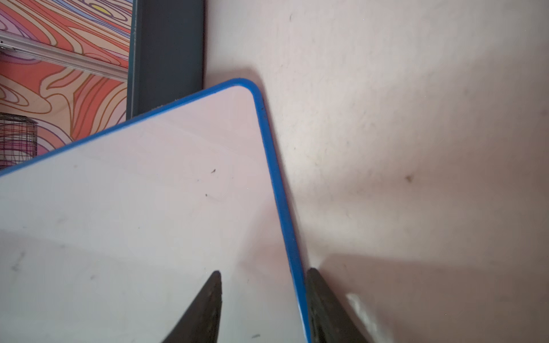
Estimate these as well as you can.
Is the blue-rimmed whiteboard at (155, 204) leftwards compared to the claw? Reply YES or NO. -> YES
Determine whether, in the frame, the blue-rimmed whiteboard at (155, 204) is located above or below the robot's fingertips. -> above
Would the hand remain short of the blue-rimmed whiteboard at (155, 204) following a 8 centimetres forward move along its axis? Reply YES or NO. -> NO
